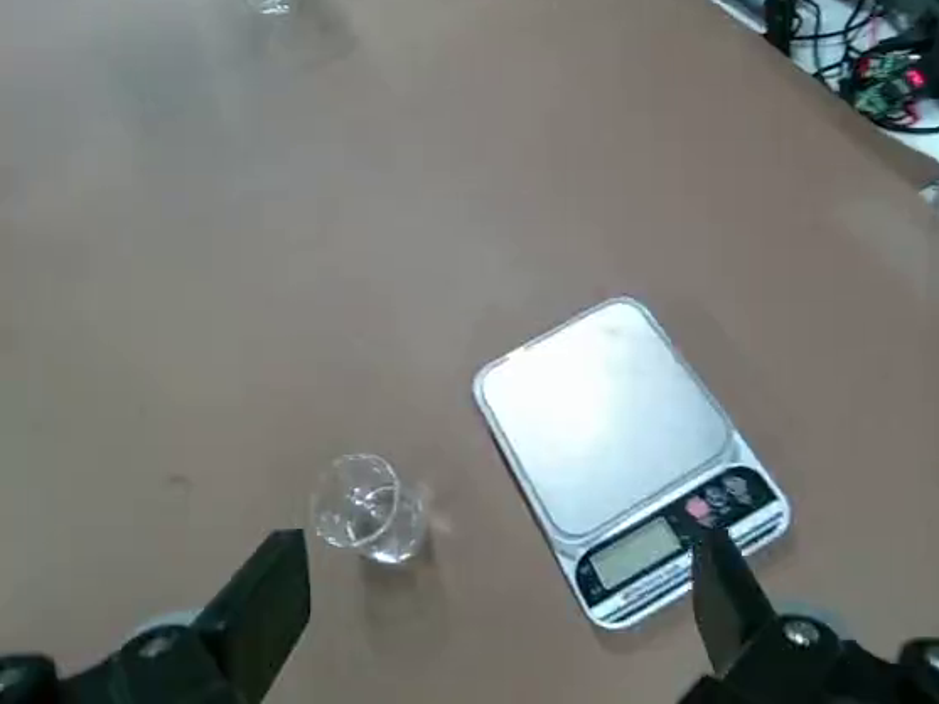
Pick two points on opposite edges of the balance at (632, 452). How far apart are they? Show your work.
Real span ≈ 14.5 cm
Edges: (533, 511), (717, 402)
Span in the image = √((717 − 533)² + (511 − 402)²) = 214 px
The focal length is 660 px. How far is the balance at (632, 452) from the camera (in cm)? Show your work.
Distance = focal length × real span ÷ span in the image = 660 × 14.5 ÷ 214 = 44.7 cm
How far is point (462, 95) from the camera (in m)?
0.72
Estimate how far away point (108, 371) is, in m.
0.58
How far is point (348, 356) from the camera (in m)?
0.55
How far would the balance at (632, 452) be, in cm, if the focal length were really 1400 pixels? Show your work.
Distance = focal length × real span ÷ span in the image = 1400 × 14.5 ÷ 214 = 94.9 cm
